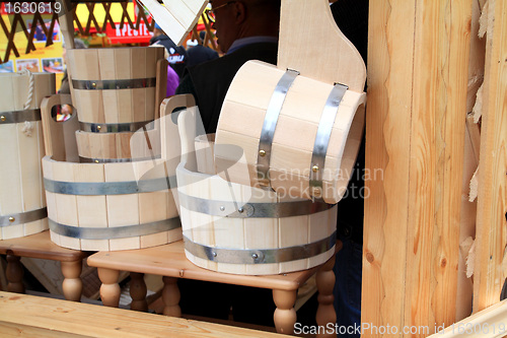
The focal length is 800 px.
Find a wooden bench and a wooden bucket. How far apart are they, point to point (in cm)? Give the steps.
Wooden bench: at (187, 269), depth ~ 167.4 cm
Wooden bucket: at (245, 220), depth ~ 161.3 cm
Offset across the image ~ 16.2 cm
Depth offset = 167.4 - 161.3 = 6.1 cm
Total distance = sqrt(offset across the image**2 + depth offset**2) = sqrt(16.2**2 + 6.1**2) = 17.3 cm
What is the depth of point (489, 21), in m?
1.42
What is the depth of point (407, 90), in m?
1.37
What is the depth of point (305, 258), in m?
1.66
